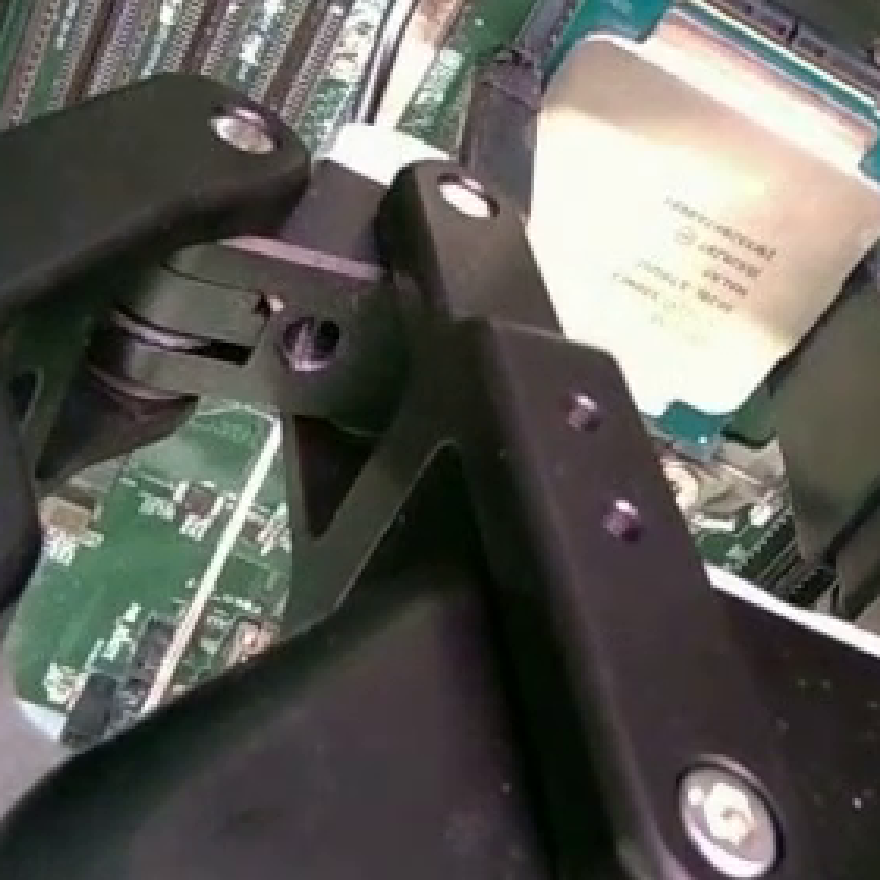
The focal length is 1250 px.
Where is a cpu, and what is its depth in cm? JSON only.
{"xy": [711, 215], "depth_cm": 14.8}
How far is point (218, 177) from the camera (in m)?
0.099
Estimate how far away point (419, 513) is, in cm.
9.0
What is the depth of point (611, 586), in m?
0.073
